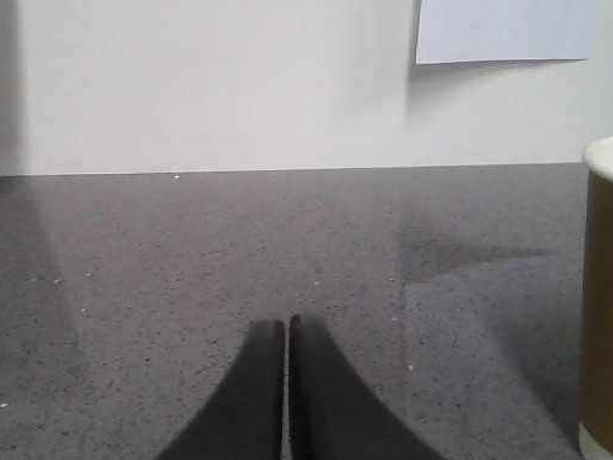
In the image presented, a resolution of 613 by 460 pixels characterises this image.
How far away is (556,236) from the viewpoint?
0.467m

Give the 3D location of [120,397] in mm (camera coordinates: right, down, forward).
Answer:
(-90, 81, 288)

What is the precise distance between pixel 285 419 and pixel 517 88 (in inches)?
20.54

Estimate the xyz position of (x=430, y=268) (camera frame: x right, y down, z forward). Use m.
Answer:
(0.085, 0.026, 0.416)

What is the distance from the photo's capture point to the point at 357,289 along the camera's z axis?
15.28 inches

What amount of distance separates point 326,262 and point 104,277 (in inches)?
6.08

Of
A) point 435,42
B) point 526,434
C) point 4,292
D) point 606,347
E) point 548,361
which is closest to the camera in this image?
point 606,347

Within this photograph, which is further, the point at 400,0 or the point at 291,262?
the point at 400,0

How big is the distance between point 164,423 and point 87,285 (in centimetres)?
15.5

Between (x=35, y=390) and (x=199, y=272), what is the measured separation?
14.1cm

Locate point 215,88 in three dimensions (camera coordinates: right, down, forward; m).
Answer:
(-0.097, -0.150, 0.623)

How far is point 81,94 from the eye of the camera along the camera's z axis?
24.44 inches

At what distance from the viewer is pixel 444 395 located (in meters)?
0.291

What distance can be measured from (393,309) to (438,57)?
304 mm

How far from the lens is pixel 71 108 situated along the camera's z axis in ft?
2.053

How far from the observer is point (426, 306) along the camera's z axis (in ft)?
1.207

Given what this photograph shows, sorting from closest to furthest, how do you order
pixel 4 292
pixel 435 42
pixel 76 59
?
pixel 4 292 < pixel 435 42 < pixel 76 59

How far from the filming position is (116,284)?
0.395 meters

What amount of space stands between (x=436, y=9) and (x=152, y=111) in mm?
306

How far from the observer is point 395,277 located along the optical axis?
0.405 meters

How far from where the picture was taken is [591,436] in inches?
9.88

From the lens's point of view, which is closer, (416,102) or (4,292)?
(4,292)
